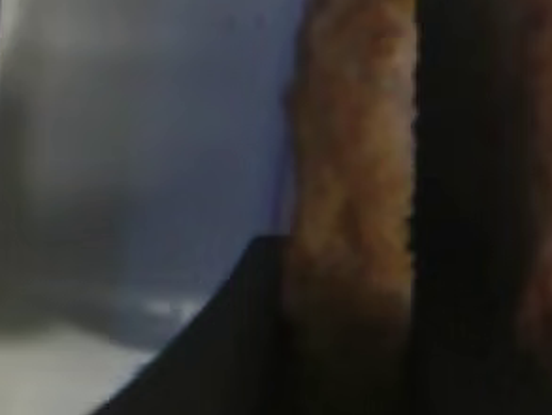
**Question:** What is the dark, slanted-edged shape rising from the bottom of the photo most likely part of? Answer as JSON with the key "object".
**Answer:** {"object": "gripper"}

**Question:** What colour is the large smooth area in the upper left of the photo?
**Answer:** It is a greyish blue.

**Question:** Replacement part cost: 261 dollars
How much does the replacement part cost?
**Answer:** The replacement part costs 261 dollars.

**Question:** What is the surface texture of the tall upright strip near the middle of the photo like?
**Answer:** It looks rough and uneven, with mottled lighter and darker patches.

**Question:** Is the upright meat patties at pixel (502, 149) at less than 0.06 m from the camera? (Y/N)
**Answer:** N

